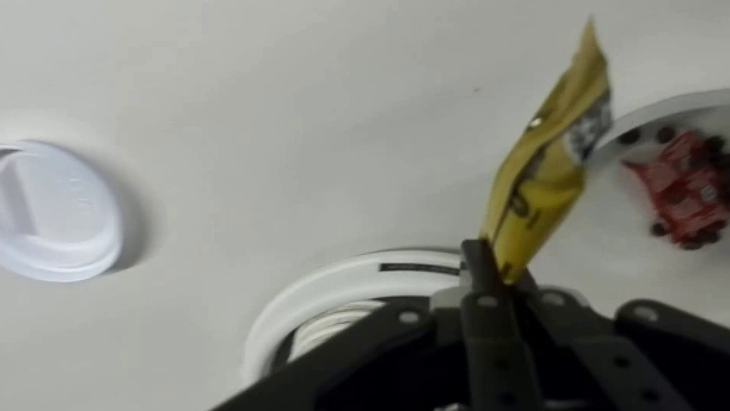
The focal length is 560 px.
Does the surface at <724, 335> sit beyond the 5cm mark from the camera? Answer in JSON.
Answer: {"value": true}
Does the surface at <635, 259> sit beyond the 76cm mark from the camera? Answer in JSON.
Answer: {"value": false}
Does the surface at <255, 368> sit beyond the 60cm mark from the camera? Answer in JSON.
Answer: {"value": false}
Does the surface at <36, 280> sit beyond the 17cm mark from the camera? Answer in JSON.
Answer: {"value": true}
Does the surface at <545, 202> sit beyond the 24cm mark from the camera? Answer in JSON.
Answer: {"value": false}
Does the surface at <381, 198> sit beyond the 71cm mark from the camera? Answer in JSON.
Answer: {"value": false}
